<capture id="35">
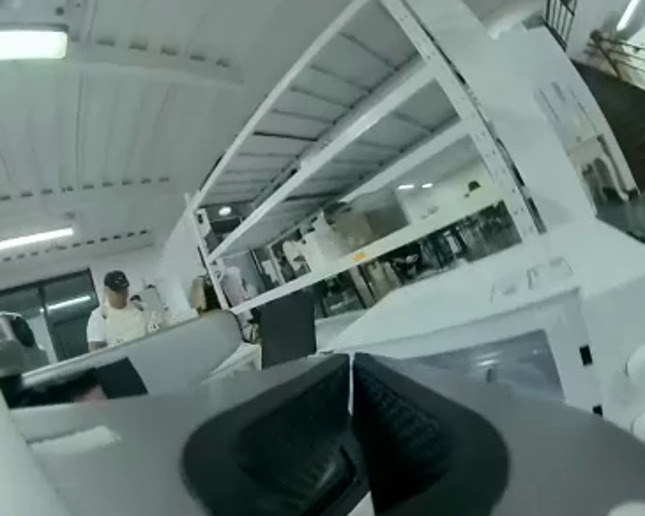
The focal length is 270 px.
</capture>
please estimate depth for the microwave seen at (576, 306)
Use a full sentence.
The distance from the camera to the microwave seen at (576, 306) is 179 mm.

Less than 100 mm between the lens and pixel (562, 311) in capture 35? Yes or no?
no

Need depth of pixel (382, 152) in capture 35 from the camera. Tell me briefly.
The depth of pixel (382, 152) in capture 35 is 1259 mm.

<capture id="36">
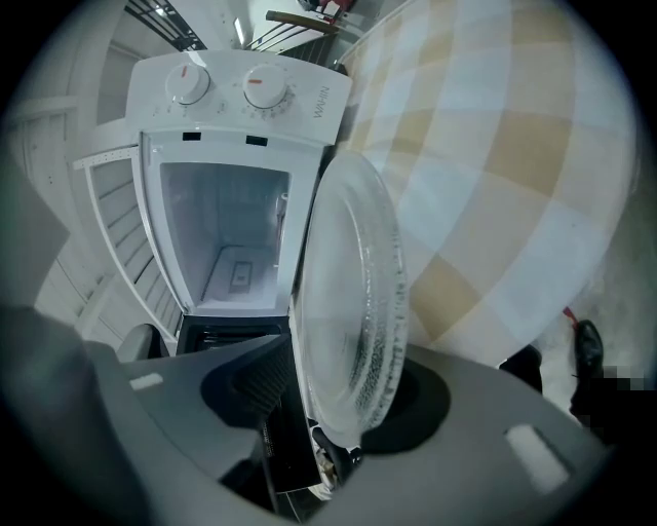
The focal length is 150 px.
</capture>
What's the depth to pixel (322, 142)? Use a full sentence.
Judging by eye, pixel (322, 142) is 147 mm from the camera.

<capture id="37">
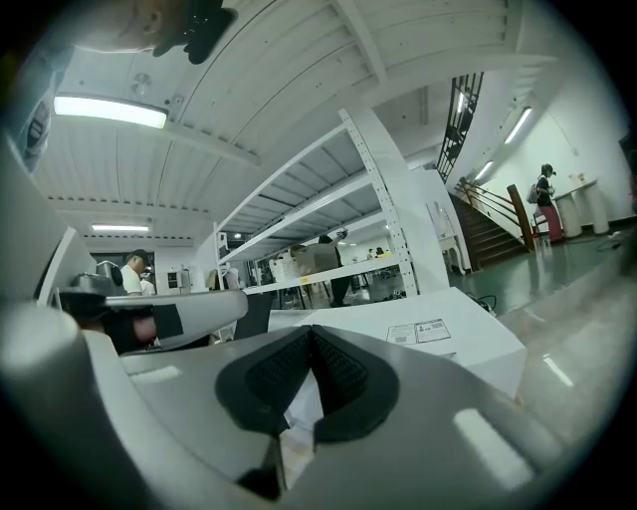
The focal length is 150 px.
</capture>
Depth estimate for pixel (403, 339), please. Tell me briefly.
Pixel (403, 339) sits 185 mm from the camera.

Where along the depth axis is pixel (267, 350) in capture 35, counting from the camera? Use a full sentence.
The z-distance from the camera to pixel (267, 350) in capture 35 is 1227 mm.

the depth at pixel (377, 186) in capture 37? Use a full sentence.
The distance from the camera to pixel (377, 186) in capture 37 is 677 mm.

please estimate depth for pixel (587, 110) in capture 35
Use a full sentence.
The camera's distance to pixel (587, 110) in capture 35 comes out to 1670 mm.

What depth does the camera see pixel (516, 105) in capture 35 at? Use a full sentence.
The range from the camera to pixel (516, 105) in capture 35 is 800 mm.

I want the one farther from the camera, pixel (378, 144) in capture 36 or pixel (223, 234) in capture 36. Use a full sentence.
When pixel (378, 144) in capture 36 and pixel (223, 234) in capture 36 are compared by camera distance, the farther is pixel (223, 234) in capture 36.

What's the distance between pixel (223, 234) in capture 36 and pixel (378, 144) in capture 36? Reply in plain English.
Straight-line distance, pixel (223, 234) in capture 36 to pixel (378, 144) in capture 36: 484 mm.

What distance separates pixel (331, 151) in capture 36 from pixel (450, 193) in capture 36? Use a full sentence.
As the crow flies, pixel (331, 151) in capture 36 to pixel (450, 193) in capture 36 is 192 mm.

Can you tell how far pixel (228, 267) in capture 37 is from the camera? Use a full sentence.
In camera coordinates, pixel (228, 267) in capture 37 has a depth of 4756 mm.

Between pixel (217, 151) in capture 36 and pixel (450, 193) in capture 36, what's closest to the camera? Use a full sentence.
Checking pixel (217, 151) in capture 36 against pixel (450, 193) in capture 36, the one with less depth is pixel (450, 193) in capture 36.

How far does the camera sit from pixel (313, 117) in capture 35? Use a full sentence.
From where the picture was taken, pixel (313, 117) in capture 35 is about 1427 mm away.

